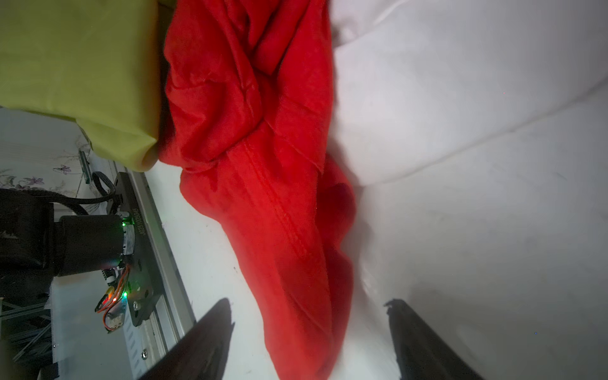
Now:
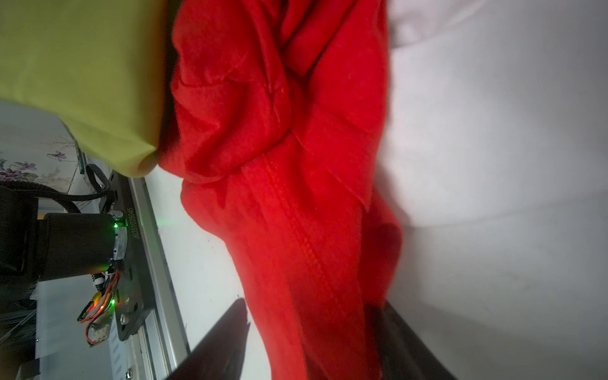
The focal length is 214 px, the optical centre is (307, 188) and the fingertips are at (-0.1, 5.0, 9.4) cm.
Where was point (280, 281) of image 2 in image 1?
[265, 247]
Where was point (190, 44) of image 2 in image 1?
[177, 56]
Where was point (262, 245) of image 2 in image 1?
[249, 220]
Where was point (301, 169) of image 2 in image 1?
[273, 148]
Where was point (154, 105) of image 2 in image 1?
[153, 105]
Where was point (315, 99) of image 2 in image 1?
[282, 92]
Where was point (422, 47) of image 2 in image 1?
[356, 44]
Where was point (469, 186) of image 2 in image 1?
[396, 147]
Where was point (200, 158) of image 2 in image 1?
[192, 146]
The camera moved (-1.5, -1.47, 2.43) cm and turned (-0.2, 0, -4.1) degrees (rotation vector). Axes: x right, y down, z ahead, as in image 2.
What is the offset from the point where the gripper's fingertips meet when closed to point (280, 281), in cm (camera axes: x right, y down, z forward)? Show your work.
Same point in image 1: (265, 247)
Lens distortion: small
With the camera's turn undone = (265, 247) rotated by (0.2, 0, 4.1) degrees = (261, 243)
Shift in y = 243 - 281 = -38 px
Pixels from centre = 243 - 188 = 55 px
Depth = (focal length × move down - pixels from centre × move ahead) / shift = (214 × (-1.47) - 55 × 2.43) / (-38) = (-314.58 - 133.65) / (-38) = -448.23 / (-38) = 11.8 cm
Right of the camera ≈ -1.5 cm
Down from the camera ≈ 4.9 cm
Offset = (right, down, depth) - fingertips = (-1.5, 4.9, 11.8) - (-0.1, 5.0, 9.4) = (-1.4, -0.1, 2.4) cm
Between the fingers? no
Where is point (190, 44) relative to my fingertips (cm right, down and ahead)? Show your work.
Same point in image 1: (177, 56)
Lens distortion: small
With the camera's turn undone = (177, 56) rotated by (0.2, 0, 4.1) degrees = (187, 46)
Shift in x = 187 - 190 = -3 px, too small to triangulate
Estimated depth ≈ 8.0 cm
Right of the camera ≈ -4.4 cm
Down from the camera ≈ -5.0 cm
Offset = (right, down, depth) - fingertips = (-4.4, -5.0, 8.0) - (-0.1, 5.0, 9.4) = (-4.3, -10.0, -1.4) cm
Between the fingers? no
